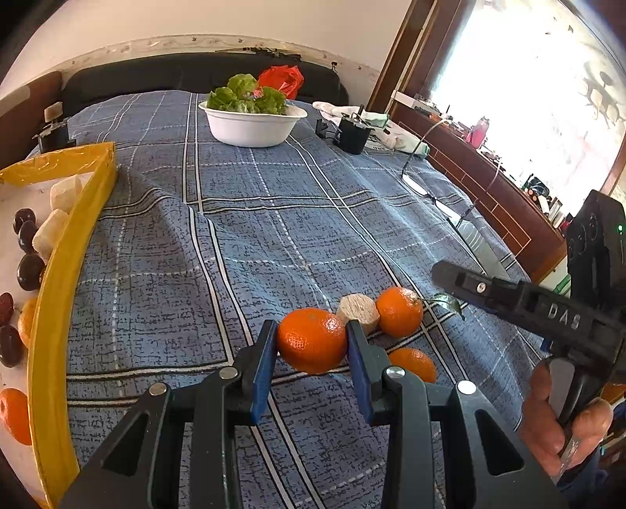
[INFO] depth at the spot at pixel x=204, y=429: 0.05 meters
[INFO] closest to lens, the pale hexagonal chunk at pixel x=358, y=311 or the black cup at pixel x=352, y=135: the pale hexagonal chunk
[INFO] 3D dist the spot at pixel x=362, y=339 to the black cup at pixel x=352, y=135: 0.37 meters
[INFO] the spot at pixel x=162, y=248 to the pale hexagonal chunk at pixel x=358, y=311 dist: 0.15 meters
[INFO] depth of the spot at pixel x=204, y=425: 0.05 meters
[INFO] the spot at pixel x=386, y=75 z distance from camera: 1.20 meters
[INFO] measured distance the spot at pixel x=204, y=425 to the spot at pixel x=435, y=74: 1.77 meters
